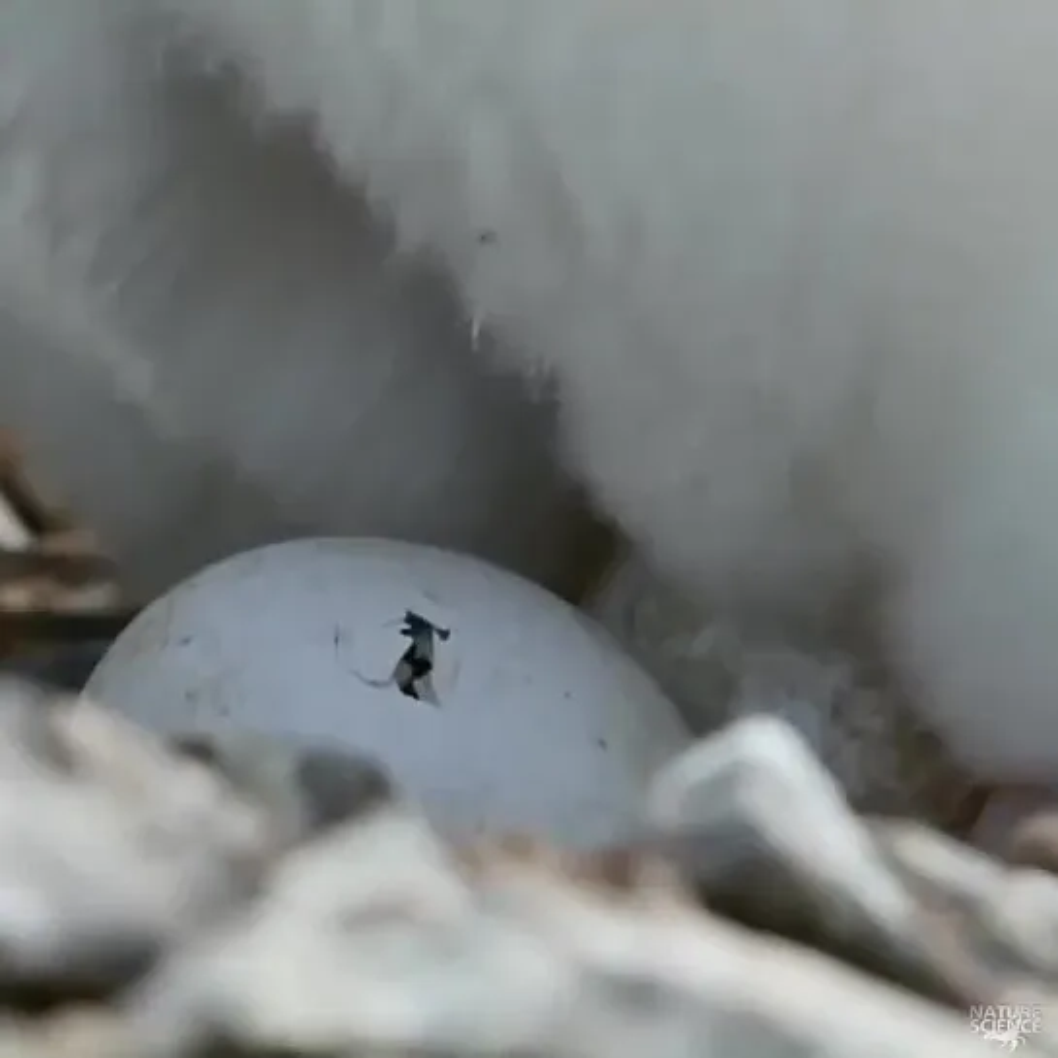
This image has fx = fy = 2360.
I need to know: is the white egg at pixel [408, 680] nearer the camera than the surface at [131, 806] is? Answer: nope
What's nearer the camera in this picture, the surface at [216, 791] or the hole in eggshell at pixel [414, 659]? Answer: the surface at [216, 791]
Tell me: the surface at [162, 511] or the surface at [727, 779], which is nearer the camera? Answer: the surface at [727, 779]
